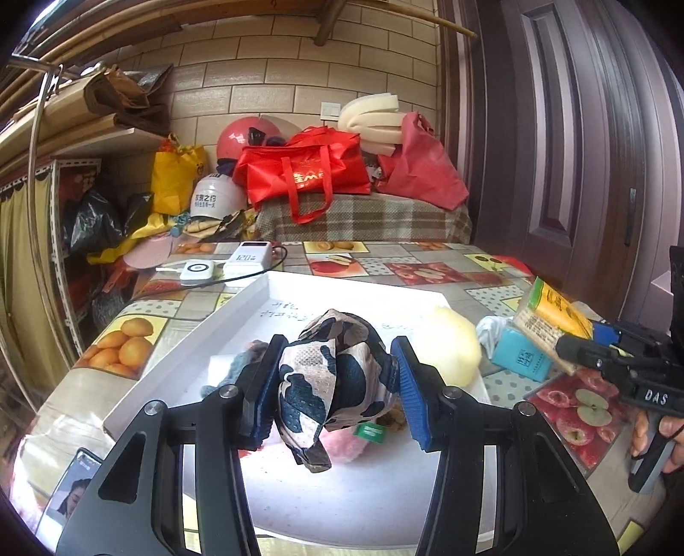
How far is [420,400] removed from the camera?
76mm

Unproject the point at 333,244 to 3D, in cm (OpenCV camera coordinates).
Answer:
(-1.3, -8.9, 67.6)

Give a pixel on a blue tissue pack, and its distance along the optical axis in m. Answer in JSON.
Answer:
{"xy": [524, 355], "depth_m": 0.230}

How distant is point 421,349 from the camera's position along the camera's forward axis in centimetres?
19.6

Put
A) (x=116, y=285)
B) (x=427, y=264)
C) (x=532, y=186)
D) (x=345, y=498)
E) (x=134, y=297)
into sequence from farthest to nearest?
1. (x=532, y=186)
2. (x=116, y=285)
3. (x=427, y=264)
4. (x=134, y=297)
5. (x=345, y=498)

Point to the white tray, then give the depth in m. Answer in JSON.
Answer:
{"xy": [334, 295], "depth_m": 0.354}

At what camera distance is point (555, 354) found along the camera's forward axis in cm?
14.2

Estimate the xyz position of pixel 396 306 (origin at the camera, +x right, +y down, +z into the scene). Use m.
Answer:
(0.077, 0.036, 0.343)

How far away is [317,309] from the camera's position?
0.355 m

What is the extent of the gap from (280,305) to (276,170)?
1.663ft

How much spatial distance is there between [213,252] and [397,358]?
0.545m

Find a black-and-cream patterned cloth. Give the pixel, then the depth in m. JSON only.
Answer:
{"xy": [338, 372], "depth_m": 0.092}

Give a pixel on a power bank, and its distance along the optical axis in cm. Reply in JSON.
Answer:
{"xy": [250, 257], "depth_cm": 43.4}

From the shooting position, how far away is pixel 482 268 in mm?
579

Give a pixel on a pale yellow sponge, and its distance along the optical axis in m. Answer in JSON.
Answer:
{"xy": [455, 342], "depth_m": 0.178}

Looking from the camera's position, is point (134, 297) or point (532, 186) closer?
point (134, 297)

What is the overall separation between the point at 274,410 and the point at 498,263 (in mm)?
725

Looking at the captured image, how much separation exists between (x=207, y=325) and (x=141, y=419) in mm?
192

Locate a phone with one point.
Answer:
[75, 486]

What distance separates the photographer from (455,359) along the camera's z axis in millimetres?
174

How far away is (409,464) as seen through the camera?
14.7 cm

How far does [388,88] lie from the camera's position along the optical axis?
0.970 metres

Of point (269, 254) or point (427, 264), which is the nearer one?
point (269, 254)
